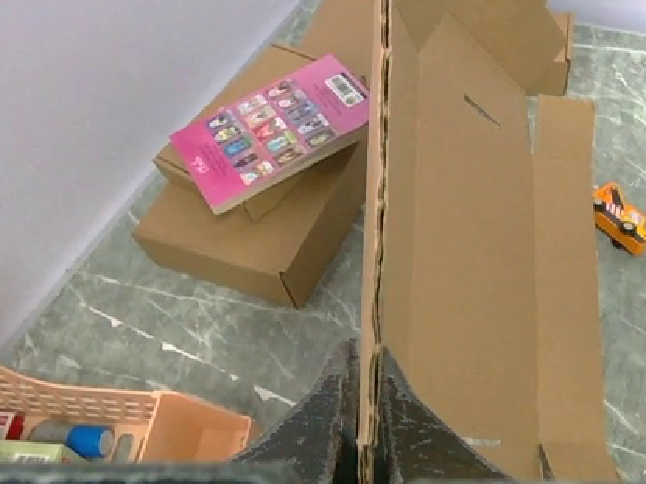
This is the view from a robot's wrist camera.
Could you estimate how far point (631, 61) is from the camera (centimetres)? Just the number.

72.3

What margin of depth does point (226, 355) have over point (547, 203) (centimetres)? Just the number.

8.6

I want to know how far point (628, 150) is from the camera. Report lengths in centimetres. Just the number.

64.5

Point (351, 199) or point (78, 391): which one is farther away from the camera?

point (351, 199)

